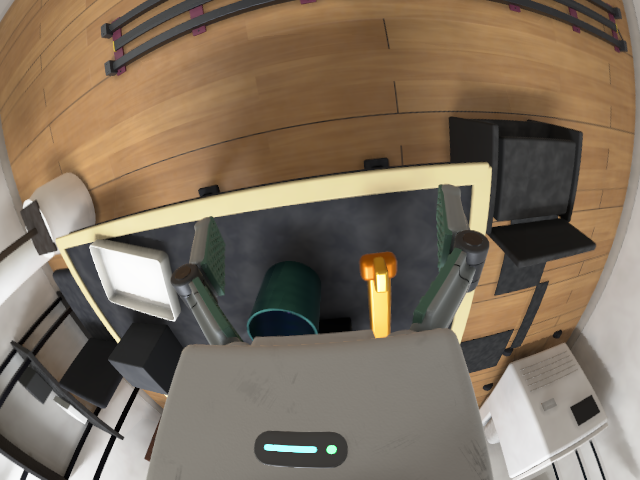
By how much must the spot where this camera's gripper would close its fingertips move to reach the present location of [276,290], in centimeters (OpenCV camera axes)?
(-5.7, 7.8, 16.1)

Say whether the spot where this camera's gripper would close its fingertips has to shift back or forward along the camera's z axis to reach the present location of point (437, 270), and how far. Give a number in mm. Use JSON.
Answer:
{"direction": "forward", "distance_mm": 215}

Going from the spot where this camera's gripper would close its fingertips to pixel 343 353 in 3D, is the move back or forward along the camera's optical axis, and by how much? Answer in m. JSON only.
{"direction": "back", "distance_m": 0.100}

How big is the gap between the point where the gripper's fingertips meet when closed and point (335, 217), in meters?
0.18

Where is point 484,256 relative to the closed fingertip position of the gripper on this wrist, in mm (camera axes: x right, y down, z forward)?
(66, 22, -63)

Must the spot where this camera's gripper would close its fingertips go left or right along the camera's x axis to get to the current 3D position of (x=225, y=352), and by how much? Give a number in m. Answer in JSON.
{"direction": "left", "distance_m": 0.028}

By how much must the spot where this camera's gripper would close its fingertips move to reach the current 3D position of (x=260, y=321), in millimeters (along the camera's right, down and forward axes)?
(-87, 130, 195)

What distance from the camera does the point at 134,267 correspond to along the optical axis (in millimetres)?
399

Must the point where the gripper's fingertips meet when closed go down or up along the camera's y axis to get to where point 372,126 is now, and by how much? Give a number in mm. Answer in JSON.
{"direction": "up", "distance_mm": 420}

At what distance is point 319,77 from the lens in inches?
33.40

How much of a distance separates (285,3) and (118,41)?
79.6 centimetres

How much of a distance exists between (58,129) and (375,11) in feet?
5.88

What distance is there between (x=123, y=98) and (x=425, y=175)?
4.380 feet

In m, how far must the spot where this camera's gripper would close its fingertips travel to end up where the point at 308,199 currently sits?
0.17

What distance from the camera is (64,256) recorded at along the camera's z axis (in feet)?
1.32

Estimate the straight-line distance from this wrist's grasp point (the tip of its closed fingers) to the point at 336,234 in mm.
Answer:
195

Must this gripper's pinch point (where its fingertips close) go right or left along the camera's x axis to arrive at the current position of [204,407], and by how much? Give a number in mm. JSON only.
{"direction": "left", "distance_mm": 30}

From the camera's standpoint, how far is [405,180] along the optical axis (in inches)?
11.90

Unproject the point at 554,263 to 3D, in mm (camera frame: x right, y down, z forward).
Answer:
(1465, 147, 1176)

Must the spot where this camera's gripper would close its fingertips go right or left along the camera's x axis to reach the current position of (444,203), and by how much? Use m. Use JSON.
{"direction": "right", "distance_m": 0.062}
